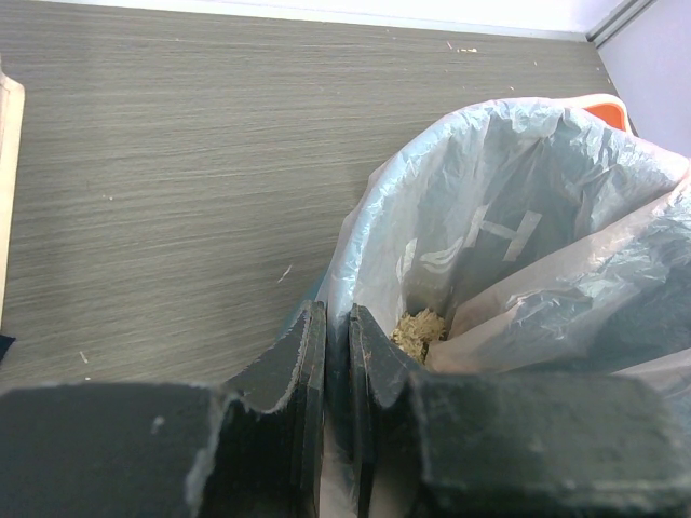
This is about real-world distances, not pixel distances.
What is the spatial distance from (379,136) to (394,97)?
7.1 cm

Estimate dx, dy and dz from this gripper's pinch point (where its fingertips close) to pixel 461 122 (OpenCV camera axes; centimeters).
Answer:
(5.2, -7.7, 2.8)

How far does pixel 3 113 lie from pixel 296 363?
0.419 m

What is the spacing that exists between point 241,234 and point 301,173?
0.101m

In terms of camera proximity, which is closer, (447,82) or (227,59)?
(227,59)

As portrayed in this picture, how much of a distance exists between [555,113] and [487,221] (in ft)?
0.276

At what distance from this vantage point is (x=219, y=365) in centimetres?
37.5

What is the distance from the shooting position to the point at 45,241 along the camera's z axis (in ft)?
1.170

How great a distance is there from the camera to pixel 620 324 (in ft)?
0.858

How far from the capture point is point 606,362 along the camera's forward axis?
0.271 meters

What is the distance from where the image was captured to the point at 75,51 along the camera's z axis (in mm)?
419

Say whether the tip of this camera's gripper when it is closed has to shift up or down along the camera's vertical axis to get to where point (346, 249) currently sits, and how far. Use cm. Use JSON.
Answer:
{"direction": "up", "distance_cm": 2.2}

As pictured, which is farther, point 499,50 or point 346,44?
point 499,50

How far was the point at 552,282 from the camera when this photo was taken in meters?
0.259

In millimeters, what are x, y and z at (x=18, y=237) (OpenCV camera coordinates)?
(-274, -19, 350)

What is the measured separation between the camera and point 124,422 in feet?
0.104

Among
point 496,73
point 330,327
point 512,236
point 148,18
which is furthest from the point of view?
point 496,73

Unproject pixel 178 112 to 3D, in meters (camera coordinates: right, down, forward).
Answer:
(-0.175, -0.154, 0.438)

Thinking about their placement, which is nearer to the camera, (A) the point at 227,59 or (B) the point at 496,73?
(A) the point at 227,59

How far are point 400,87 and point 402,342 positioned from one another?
0.357 m

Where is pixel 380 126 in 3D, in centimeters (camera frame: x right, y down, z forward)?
(4.2, -16.7, 52.7)

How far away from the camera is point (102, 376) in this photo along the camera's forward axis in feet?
1.116

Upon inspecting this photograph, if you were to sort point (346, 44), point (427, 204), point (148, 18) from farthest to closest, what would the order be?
point (346, 44)
point (148, 18)
point (427, 204)

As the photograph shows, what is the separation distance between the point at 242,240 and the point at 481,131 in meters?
0.284

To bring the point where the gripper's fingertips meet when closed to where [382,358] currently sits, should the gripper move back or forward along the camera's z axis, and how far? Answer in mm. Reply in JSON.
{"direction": "back", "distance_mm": 58}

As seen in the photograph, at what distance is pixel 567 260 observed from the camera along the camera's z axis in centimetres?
25.0

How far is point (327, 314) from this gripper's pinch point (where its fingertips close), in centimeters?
1.9
